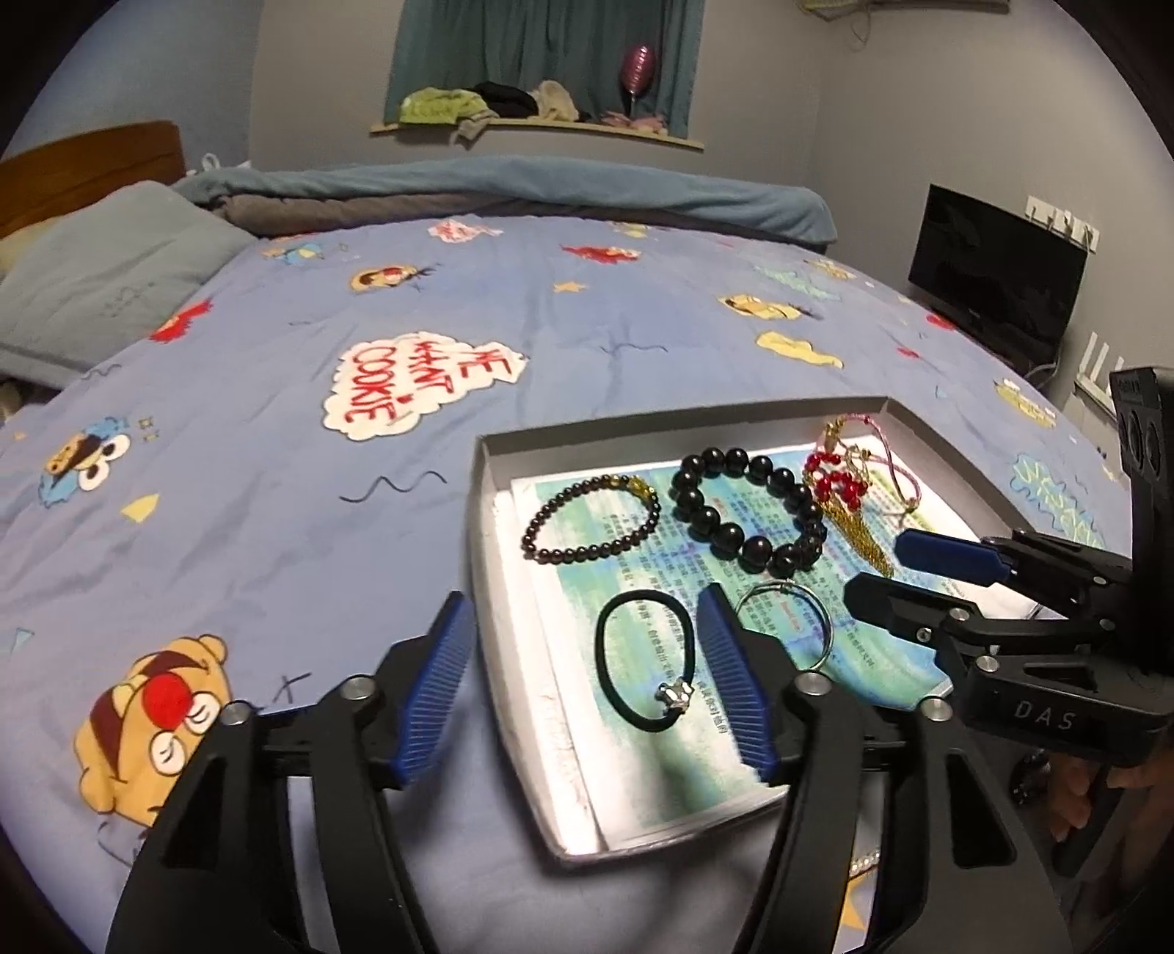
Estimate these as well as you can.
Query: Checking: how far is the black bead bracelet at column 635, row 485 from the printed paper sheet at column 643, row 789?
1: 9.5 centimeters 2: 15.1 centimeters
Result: 2
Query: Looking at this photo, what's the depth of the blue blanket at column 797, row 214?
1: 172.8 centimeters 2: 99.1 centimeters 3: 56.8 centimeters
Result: 2
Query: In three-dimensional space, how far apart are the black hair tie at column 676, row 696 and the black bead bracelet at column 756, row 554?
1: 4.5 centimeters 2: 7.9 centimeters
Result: 2
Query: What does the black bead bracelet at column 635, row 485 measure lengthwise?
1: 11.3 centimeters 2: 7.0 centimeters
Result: 2
